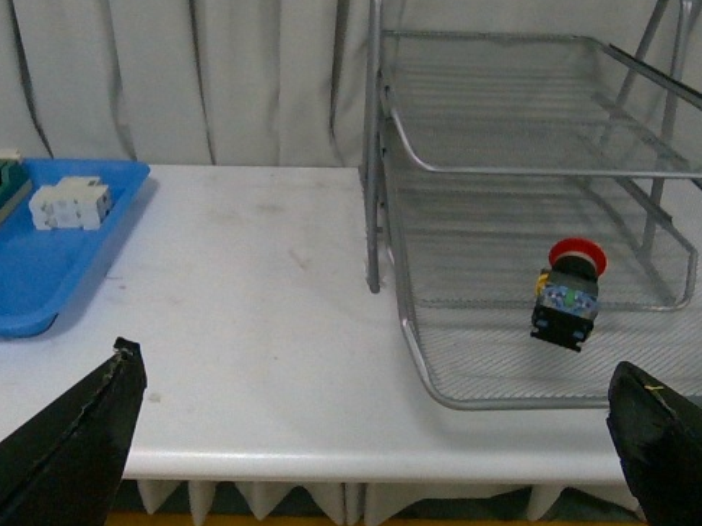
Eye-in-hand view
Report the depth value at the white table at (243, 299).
approx. 0.535 m

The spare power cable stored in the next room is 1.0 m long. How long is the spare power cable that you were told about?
The spare power cable is 1.0 m long.

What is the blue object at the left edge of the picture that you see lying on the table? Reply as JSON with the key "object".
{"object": "tray"}

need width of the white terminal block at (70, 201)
approx. 0.084 m

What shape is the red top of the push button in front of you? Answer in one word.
Round

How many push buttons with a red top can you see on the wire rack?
You can see one push button with a red top.

